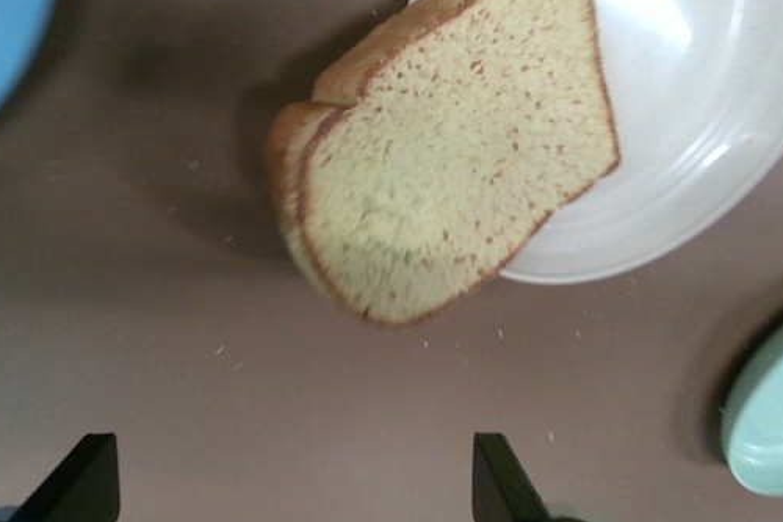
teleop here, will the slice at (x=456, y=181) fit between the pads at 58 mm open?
no
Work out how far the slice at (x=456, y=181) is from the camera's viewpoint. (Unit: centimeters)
21.9 cm
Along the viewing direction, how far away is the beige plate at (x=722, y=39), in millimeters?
254 mm
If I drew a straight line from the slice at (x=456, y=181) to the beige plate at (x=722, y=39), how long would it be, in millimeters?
140 mm
